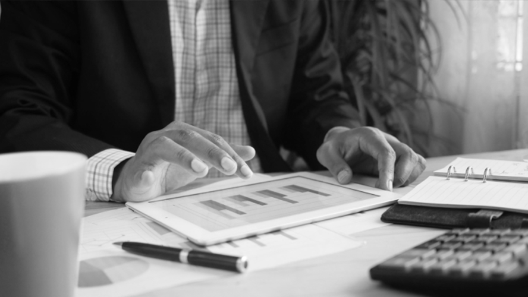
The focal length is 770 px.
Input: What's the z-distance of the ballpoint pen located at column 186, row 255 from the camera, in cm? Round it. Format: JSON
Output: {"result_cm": 64}
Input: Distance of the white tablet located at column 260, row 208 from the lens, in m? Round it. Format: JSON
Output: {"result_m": 0.78}
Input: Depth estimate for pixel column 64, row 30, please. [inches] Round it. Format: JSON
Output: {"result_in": 45}
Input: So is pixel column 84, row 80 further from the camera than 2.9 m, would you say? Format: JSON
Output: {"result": false}
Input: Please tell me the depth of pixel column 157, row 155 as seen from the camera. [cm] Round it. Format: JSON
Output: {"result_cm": 83}
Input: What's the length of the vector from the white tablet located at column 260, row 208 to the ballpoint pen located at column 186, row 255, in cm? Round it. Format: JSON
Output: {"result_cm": 15}
